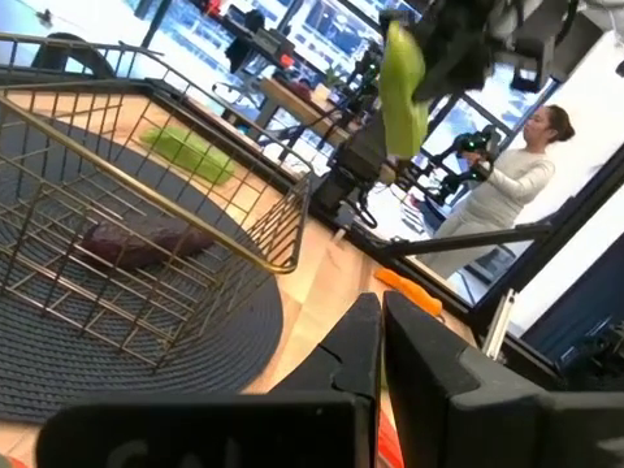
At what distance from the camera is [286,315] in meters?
0.447

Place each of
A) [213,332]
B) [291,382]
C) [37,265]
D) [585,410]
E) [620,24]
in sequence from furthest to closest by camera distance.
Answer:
1. [620,24]
2. [213,332]
3. [37,265]
4. [291,382]
5. [585,410]

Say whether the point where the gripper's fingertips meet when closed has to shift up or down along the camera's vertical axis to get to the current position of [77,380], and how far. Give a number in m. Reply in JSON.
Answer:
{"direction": "down", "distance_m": 0.066}

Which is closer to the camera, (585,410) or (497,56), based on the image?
(585,410)

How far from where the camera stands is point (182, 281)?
0.389 meters

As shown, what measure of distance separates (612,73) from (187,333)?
4.028m

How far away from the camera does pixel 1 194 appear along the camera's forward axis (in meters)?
0.345

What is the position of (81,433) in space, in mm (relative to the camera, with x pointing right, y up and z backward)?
(-20, -17, -38)

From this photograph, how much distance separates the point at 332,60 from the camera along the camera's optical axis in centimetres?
328.3

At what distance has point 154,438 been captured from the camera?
37 mm

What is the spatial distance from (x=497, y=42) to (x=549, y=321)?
10.894ft

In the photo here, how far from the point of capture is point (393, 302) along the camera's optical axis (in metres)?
0.097

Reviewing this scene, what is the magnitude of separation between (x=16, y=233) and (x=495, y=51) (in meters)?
0.420

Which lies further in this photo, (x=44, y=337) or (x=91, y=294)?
(x=91, y=294)

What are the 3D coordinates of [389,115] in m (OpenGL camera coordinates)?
(0.072, 0.110, -0.388)

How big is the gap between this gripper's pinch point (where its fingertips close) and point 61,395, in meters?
0.218

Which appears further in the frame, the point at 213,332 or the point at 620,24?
the point at 620,24

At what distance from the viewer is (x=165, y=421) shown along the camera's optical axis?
0.037m

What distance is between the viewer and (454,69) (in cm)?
37.9

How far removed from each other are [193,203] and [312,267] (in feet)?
0.581

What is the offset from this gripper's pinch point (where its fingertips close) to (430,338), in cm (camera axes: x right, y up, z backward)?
(0.4, 0.1, 3.3)

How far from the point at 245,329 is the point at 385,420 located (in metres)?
0.155

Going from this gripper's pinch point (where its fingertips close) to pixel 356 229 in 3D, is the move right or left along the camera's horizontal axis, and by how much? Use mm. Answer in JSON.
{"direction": "right", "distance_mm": 66}

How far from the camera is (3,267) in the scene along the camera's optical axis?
29.2 centimetres

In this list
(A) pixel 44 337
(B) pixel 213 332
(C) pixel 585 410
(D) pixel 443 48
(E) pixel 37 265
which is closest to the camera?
(C) pixel 585 410

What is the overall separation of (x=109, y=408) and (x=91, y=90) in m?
0.685

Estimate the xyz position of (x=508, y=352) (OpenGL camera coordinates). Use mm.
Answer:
(387, -233, -796)
